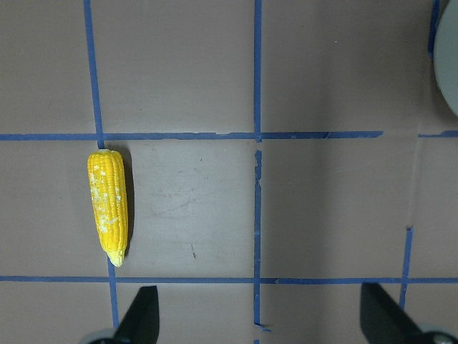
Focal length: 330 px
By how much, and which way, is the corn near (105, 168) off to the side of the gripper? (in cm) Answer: 19 centimeters to the left
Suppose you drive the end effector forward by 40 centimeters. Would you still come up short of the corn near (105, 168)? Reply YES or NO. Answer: NO
